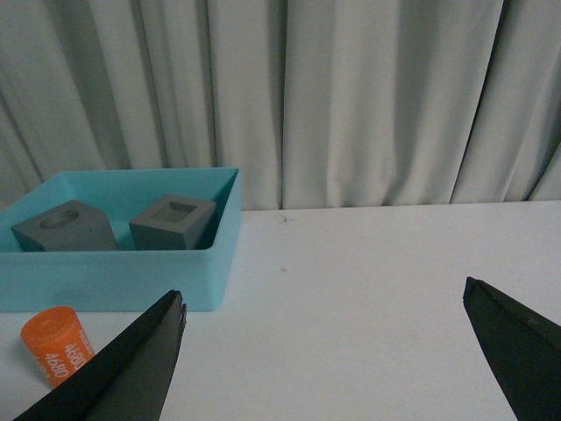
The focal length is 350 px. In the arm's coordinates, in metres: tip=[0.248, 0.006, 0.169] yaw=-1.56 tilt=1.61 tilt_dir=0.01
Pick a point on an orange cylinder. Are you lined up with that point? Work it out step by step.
Orange cylinder: at (53, 335)
Spot straight below the gripper: below the image
Gap right in the image: about -0.225 m
Gap up in the image: about 0.153 m
Image right, in the arm's axes = (cos(yaw), sin(yaw)) = (cos(-1.56), sin(-1.56)) = (0.011, -1.000)
Image up, in the arm's axes = (-sin(yaw), cos(yaw)) = (1.000, 0.011)
Move = gap right * image right + gap up * image up = -0.225 * (0.011, -1.000) + 0.153 * (1.000, 0.011) = (0.151, 0.227) m
Goal = tip + move = (0.248, 0.006) + (0.151, 0.227) = (0.399, 0.233) m
Length of the move = sqrt(0.151^2 + 0.227^2) = 0.273 m
Lined up (within 0.02 m)? 0.273 >= 0.02, so no
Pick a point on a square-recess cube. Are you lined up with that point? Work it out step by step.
Square-recess cube: at (173, 224)
Spot straight below the gripper: below the image
Gap right in the image: about -0.160 m
Gap up in the image: about 0.338 m
Image right, in the arm's axes = (cos(yaw), sin(yaw)) = (cos(-1.56), sin(-1.56)) = (0.011, -1.000)
Image up, in the arm's axes = (-sin(yaw), cos(yaw)) = (1.000, 0.011)
Move = gap right * image right + gap up * image up = -0.160 * (0.011, -1.000) + 0.338 * (1.000, 0.011) = (0.336, 0.164) m
Goal = tip + move = (0.248, 0.006) + (0.336, 0.164) = (0.584, 0.170) m
Length of the move = sqrt(0.336^2 + 0.164^2) = 0.374 m
Lined up (within 0.02 m)? 0.374 >= 0.02, so no
